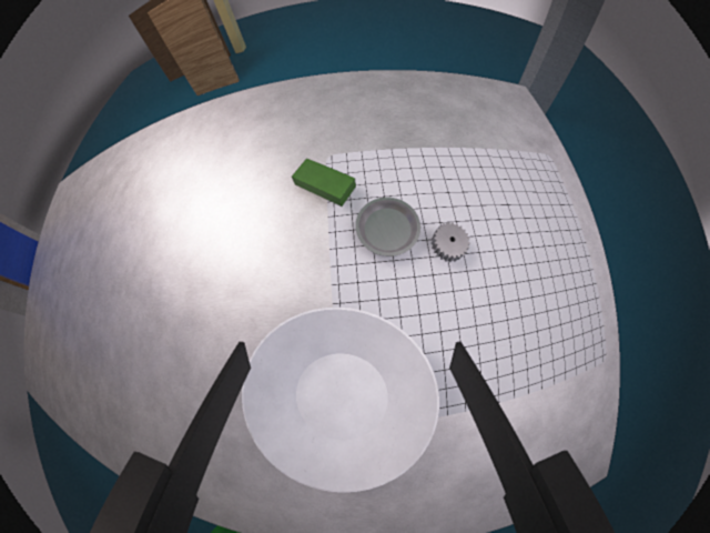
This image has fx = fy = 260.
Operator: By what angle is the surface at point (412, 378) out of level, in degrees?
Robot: 44
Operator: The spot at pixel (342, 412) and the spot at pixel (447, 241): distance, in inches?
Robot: 9.8
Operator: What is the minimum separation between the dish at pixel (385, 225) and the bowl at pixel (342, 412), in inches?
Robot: 3.4
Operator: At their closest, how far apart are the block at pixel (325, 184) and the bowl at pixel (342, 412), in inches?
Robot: 6.0
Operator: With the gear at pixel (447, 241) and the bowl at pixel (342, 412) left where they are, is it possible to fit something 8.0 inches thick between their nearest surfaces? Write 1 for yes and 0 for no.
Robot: 0
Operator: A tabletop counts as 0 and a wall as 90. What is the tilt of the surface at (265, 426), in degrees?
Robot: 45
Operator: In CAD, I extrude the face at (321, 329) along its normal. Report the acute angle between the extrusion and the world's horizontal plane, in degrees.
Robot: 46
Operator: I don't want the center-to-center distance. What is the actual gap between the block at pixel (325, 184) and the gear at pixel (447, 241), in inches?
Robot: 5.2
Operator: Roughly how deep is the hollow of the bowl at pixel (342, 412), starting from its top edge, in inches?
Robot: 1.9
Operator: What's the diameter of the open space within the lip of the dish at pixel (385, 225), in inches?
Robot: 3.0
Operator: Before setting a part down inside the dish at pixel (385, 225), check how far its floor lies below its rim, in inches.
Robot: 0.4
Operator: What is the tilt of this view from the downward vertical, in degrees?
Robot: 17
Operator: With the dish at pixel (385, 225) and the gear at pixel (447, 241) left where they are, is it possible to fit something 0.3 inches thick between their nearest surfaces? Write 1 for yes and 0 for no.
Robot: 1
